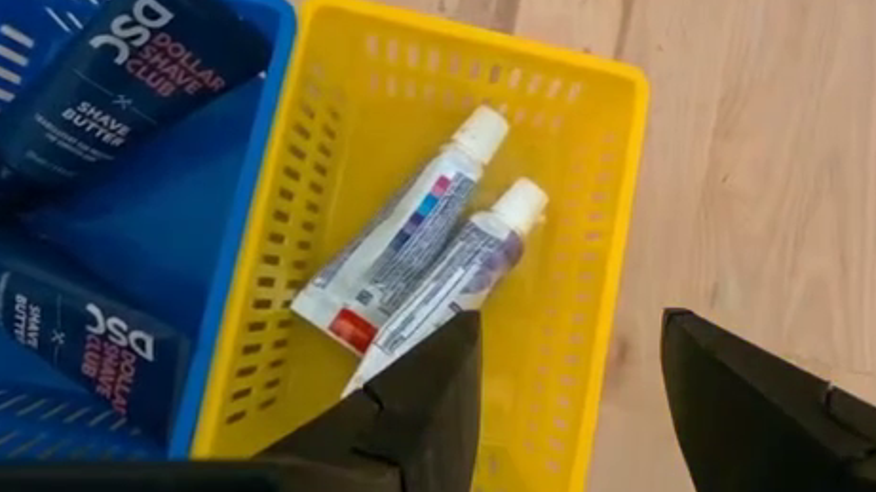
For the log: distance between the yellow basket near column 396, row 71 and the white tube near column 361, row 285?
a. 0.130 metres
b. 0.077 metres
b
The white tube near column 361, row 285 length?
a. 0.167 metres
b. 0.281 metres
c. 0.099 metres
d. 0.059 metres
c
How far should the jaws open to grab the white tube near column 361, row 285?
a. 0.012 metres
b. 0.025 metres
b
